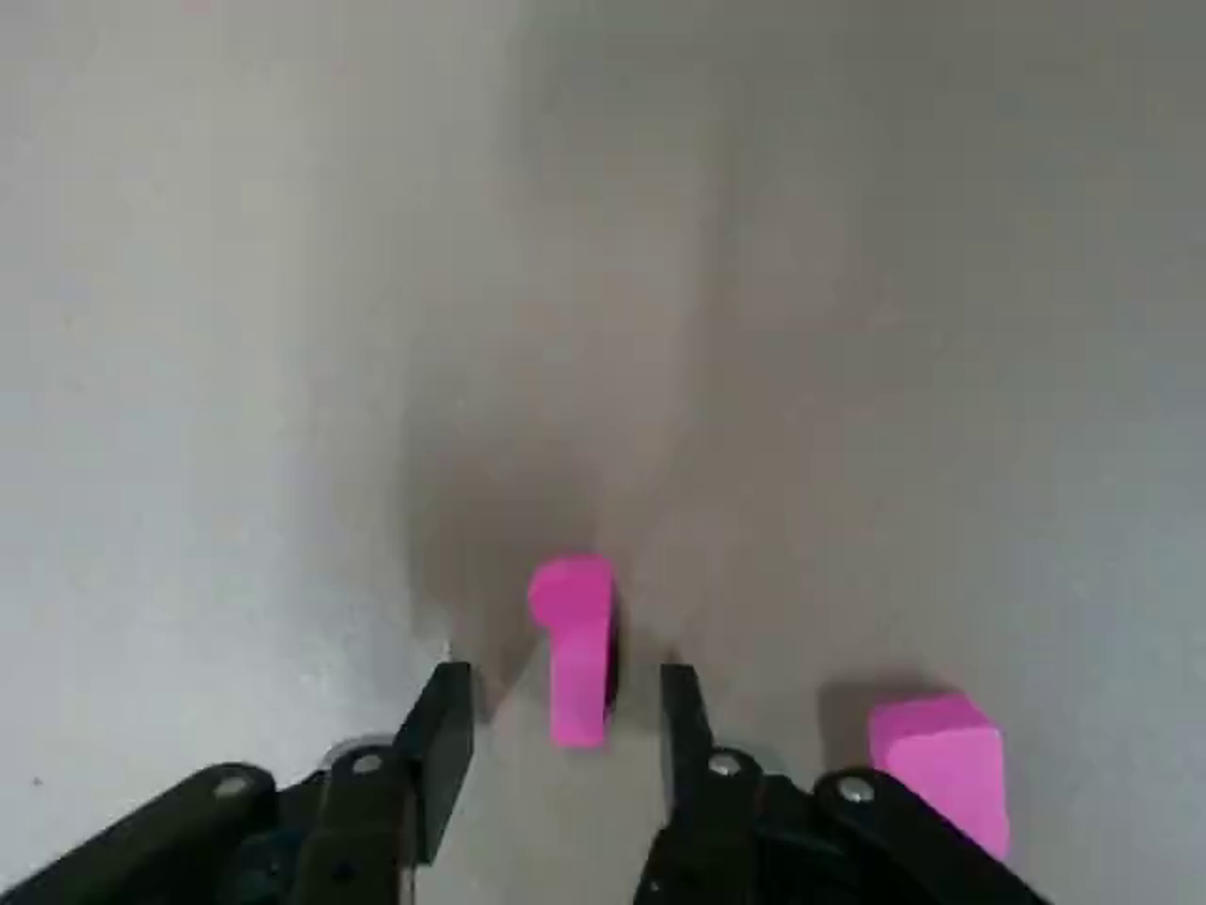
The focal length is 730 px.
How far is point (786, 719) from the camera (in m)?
0.160
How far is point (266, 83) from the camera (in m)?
0.138
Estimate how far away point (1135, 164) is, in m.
0.134
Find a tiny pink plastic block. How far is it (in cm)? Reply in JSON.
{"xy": [571, 585], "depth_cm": 14.6}
